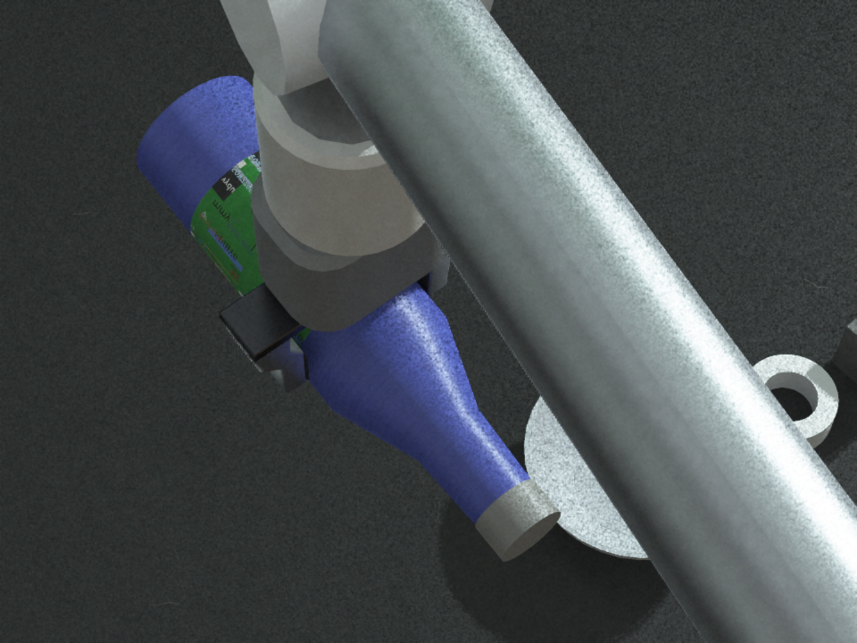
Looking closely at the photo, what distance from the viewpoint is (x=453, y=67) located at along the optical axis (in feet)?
1.816

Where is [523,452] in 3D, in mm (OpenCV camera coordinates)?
(54, 74, 1173)

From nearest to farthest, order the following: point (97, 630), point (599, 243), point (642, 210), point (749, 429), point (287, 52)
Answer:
point (749, 429) → point (599, 243) → point (287, 52) → point (97, 630) → point (642, 210)

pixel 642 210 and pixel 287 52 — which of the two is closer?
pixel 287 52

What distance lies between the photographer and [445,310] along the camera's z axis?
48.05 inches

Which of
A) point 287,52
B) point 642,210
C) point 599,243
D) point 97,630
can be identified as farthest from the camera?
point 642,210

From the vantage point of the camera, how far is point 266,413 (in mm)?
1185

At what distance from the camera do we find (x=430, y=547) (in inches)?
44.99

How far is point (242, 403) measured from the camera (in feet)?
3.898

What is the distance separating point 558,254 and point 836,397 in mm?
685

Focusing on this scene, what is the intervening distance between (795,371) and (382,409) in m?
0.426

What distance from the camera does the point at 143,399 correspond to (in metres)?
1.189

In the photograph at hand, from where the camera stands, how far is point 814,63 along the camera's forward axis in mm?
1315

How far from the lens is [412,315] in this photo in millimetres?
823

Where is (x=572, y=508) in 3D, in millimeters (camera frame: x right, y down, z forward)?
(80, 104, 1145)

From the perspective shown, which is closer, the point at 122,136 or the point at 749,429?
the point at 749,429

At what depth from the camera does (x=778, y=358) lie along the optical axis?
1.184m

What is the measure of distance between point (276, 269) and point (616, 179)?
54.7 centimetres

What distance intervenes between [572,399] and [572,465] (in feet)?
2.161

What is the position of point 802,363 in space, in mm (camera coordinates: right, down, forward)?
(214, 24, 1182)

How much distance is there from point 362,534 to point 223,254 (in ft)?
1.097

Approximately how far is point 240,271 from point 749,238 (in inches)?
19.12

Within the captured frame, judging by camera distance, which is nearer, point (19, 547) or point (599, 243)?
point (599, 243)
